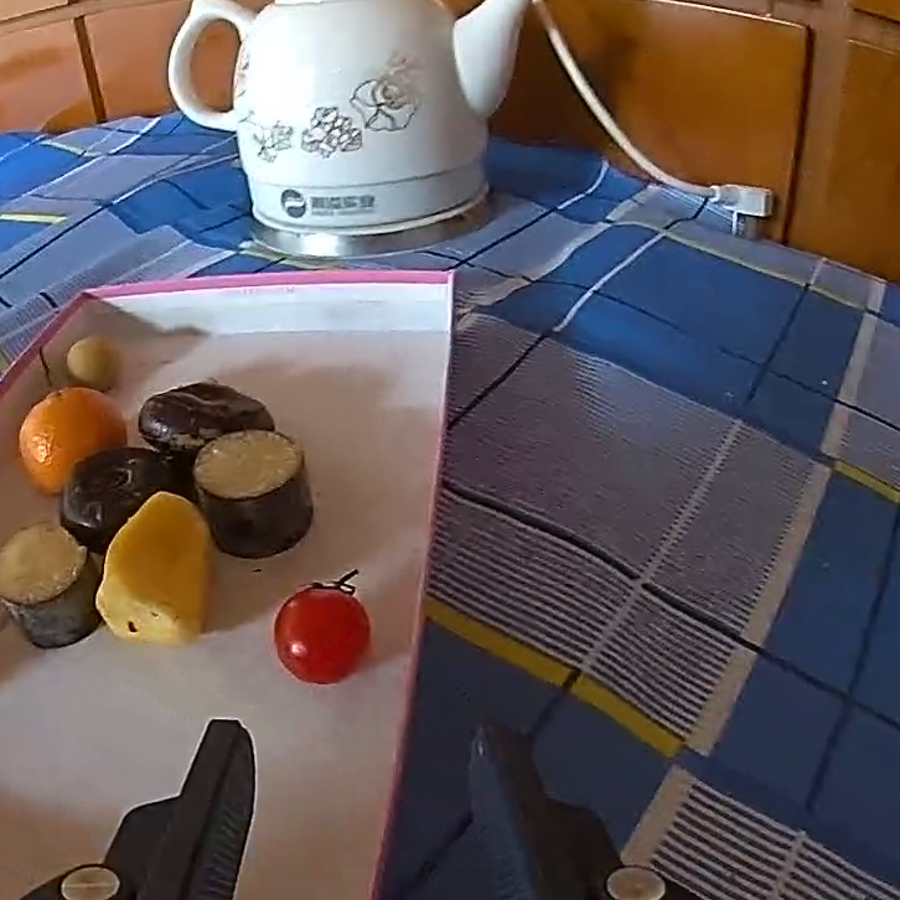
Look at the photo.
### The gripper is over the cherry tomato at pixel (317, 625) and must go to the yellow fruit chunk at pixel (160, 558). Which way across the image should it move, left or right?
left

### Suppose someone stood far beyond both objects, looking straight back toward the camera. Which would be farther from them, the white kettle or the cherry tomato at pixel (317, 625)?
the cherry tomato

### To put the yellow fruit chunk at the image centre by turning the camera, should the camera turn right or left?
left

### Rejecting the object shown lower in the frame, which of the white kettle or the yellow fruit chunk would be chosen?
the white kettle

